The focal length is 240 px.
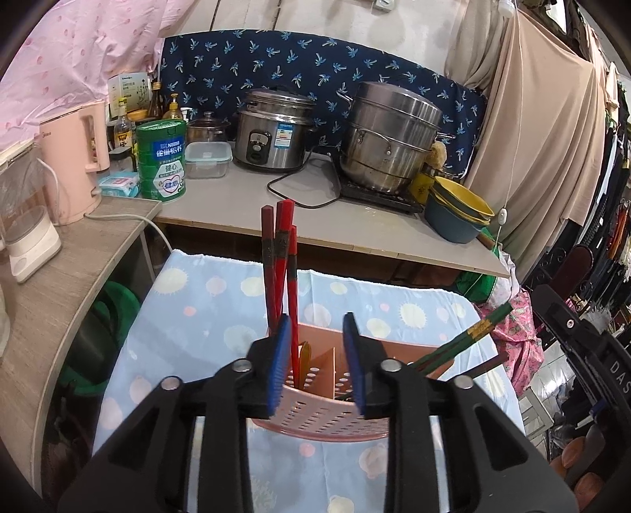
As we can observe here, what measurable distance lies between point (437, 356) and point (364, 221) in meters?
0.503

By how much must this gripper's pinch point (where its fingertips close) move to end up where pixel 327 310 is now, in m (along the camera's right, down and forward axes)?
(0.019, 0.055, 0.264)

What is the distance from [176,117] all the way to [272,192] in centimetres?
49.6

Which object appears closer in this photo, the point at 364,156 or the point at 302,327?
the point at 302,327

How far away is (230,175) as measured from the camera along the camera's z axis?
664mm

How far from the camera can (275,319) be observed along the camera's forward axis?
0.172 m

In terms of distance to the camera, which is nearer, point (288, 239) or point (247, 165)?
point (288, 239)

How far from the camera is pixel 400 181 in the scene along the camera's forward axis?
67.9 cm

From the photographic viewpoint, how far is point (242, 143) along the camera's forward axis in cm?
66.0

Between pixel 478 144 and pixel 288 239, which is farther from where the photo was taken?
pixel 478 144

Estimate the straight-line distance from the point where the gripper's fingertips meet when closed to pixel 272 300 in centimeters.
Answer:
4.9

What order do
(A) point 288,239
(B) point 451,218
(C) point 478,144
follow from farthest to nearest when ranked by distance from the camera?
1. (C) point 478,144
2. (B) point 451,218
3. (A) point 288,239

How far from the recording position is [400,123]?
0.552m

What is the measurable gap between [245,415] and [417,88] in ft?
3.659

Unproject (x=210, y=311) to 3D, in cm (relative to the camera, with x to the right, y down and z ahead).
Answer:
(-15.6, 8.1, 32.9)

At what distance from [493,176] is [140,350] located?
1289 millimetres

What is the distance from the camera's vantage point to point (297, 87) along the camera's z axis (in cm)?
77.4

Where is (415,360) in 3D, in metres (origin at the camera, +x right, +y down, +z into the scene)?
(0.100, 0.105, 0.215)

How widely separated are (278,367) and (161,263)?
0.682 m

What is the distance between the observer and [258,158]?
67.2cm

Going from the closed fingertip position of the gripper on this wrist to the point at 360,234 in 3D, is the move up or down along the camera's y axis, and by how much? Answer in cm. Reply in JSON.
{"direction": "up", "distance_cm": 8.5}

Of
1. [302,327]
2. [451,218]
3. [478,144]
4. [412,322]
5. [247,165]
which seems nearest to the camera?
[302,327]

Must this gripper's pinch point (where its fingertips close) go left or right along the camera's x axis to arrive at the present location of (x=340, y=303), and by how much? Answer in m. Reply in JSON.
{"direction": "right", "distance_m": 0.042}

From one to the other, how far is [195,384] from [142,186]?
0.571m

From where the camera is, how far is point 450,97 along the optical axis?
0.759 meters

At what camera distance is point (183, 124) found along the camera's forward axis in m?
0.427

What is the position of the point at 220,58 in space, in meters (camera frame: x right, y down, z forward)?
(-0.376, -0.776, 0.664)
